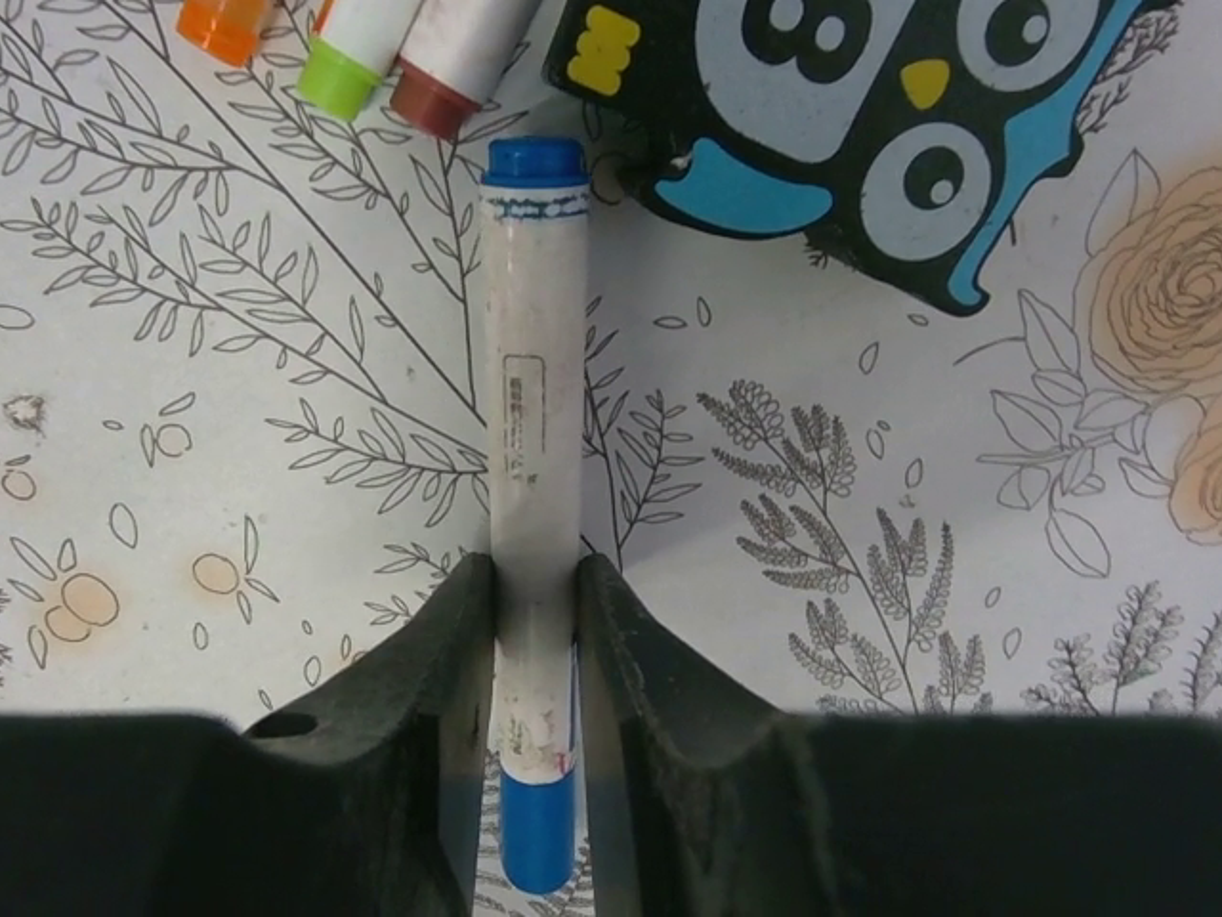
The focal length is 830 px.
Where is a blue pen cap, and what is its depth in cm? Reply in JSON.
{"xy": [533, 161], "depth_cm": 10.9}
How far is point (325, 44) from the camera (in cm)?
10.5
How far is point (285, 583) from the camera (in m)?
0.150
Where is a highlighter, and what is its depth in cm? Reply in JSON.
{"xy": [348, 77], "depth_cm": 10.7}
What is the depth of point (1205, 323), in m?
0.138
